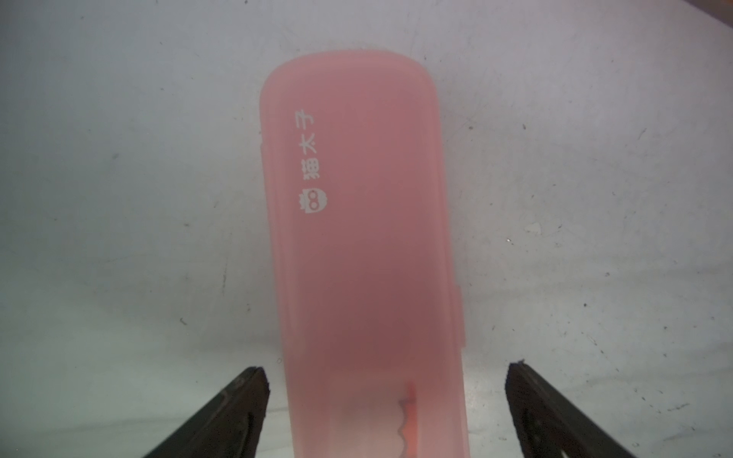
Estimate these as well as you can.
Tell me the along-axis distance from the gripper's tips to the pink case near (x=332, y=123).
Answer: 5.8 cm in the pointing direction.
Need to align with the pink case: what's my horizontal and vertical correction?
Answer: About 2.0 cm to the left and 7.6 cm up.
